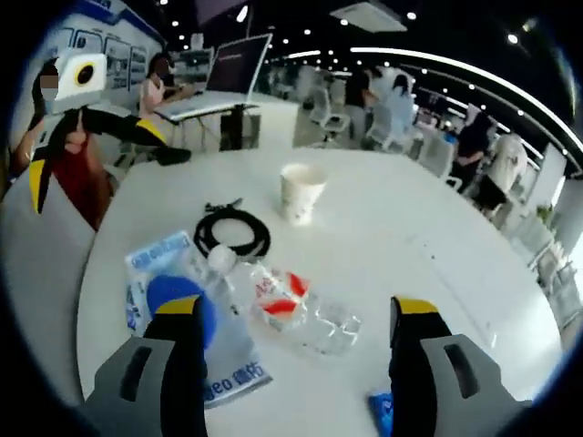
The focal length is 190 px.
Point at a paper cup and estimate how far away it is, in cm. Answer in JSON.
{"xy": [301, 191], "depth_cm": 27.2}
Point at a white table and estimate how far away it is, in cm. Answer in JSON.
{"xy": [455, 264], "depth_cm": 28.7}
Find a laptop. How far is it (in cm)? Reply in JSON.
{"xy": [232, 68], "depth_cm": 50.1}
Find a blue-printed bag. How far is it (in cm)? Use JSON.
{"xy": [159, 273], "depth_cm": 18.6}
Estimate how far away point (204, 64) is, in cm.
280.3
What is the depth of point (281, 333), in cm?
17.4
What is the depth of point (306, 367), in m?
0.146
